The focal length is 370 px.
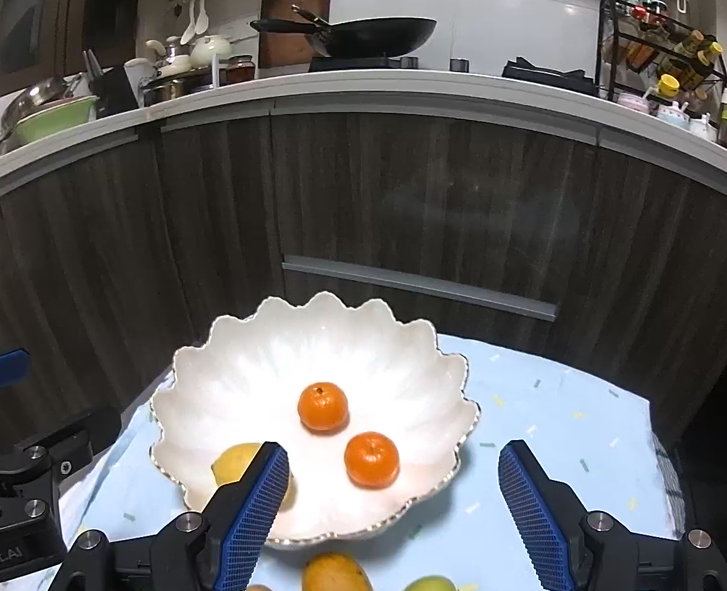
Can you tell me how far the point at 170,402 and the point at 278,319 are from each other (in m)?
0.16

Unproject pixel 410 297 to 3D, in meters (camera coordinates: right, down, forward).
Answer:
(0.095, 0.004, 0.747)

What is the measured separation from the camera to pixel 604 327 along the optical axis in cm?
60.5

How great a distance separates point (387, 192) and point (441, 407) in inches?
17.62

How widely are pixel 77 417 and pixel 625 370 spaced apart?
0.83m

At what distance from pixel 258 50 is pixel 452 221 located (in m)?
1.04

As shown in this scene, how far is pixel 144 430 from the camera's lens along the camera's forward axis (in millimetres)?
324

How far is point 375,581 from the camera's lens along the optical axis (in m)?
0.21

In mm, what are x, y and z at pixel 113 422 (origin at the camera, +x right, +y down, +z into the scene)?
(-103, 47, 120)

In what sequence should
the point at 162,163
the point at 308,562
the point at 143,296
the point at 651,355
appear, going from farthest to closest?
1. the point at 143,296
2. the point at 162,163
3. the point at 651,355
4. the point at 308,562

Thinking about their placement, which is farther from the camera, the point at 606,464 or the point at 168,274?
the point at 168,274

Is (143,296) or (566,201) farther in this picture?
(143,296)

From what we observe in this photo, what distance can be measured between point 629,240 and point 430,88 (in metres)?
0.42

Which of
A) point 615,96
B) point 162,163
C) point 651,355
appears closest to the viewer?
point 651,355

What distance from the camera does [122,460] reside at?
0.954ft

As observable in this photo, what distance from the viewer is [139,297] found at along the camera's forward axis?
87.1 centimetres

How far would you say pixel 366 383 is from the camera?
38.8 centimetres

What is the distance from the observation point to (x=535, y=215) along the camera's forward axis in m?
0.57

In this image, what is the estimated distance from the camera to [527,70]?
2.039ft

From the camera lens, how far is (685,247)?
46.8 cm

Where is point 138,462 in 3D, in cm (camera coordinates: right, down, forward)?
(-22.7, 15.4, 29.2)

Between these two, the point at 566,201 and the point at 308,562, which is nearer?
the point at 308,562

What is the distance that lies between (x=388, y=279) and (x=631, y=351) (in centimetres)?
51.9
